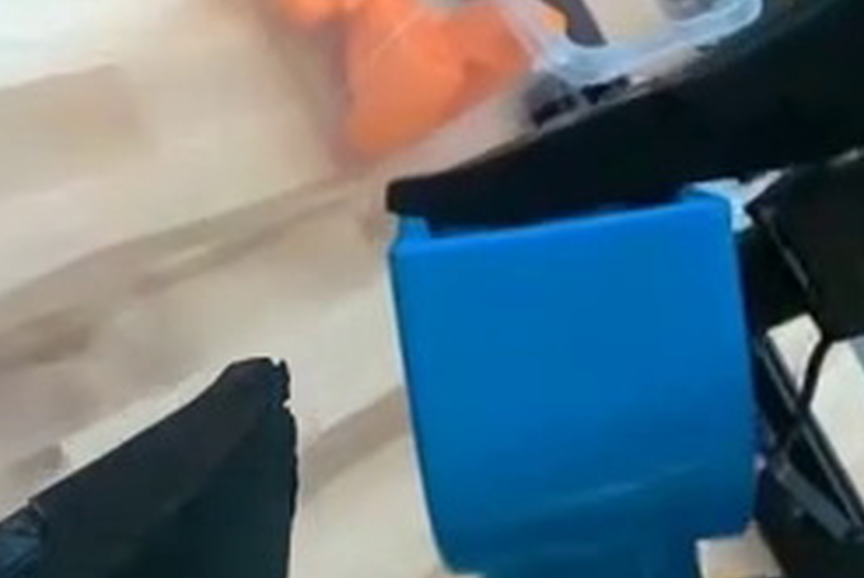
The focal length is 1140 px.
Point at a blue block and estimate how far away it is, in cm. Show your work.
Position in the image: (568, 422)
Edges: (422, 468), (756, 431)
Span in the image = sqrt((756 - 422)^2 + (468 - 431)^2) = 336 px
True span: about 3.1 cm
Distance = focal length * true span / span in the image = 1140 * 3.1 / 336 = 10.5 cm
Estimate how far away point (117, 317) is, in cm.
42.5
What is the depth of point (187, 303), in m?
0.448
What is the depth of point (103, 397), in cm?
41.0
